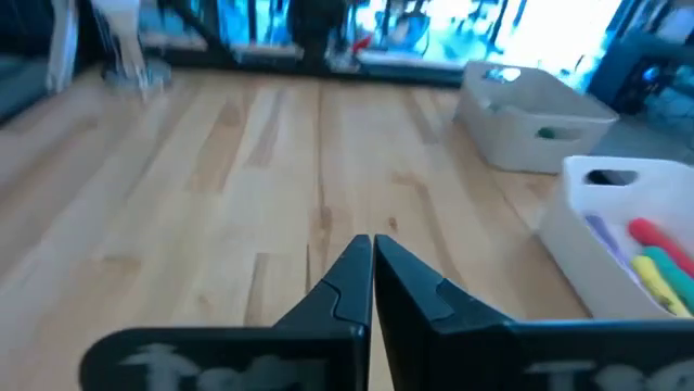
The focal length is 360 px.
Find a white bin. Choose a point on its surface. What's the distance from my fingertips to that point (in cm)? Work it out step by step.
Where the fingertips would meet: pixel (379, 253), depth ≈ 10.9 cm
White bin: pixel (575, 125), depth ≈ 40.6 cm
Ahead = object depth - fingertip depth = 40.6 - 10.9 = 29.7 cm
Right of the fingertips ≈ 25.6 cm
Down from the fingertips ≈ -9.7 cm
Distance = √(ahead² + right² + down²) = √(29.7² + 25.6² + (-9.7)²) = 40.4 cm
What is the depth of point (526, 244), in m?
0.348
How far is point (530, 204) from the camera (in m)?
0.401
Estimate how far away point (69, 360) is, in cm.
22.1
